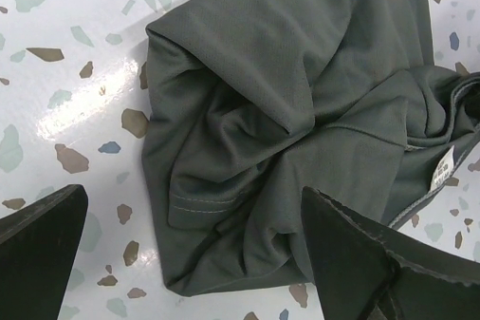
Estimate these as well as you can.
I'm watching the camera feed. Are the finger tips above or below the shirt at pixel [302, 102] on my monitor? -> In the photo, the finger tips are below the shirt at pixel [302, 102].
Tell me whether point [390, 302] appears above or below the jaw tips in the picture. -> Point [390, 302] appears below the jaw tips in the picture.
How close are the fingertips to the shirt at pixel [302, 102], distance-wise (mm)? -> I'd put it at 82 millimeters.
